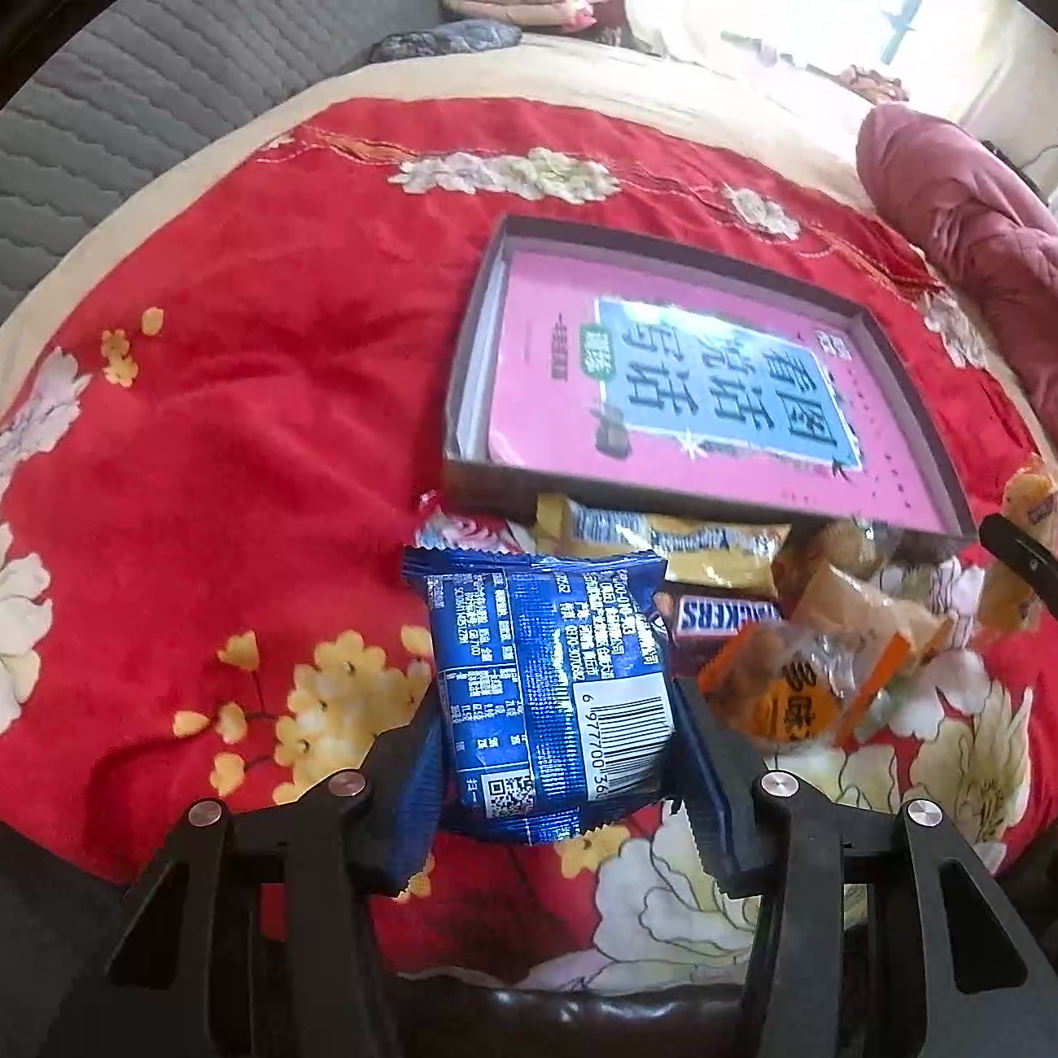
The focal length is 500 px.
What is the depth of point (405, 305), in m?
0.254
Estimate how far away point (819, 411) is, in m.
0.290
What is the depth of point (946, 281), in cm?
54.3
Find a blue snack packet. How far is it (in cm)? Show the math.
Location: (549, 666)
Edges: (440, 697), (666, 686)
Apparent size = √((666 − 440)² + (697 − 686)²) = 226 px
Actual size ≈ 4.8 cm
Depth = focal length × actual size ÷ apparent size = 500 × 4.8 ÷ 226 = 10.6 cm
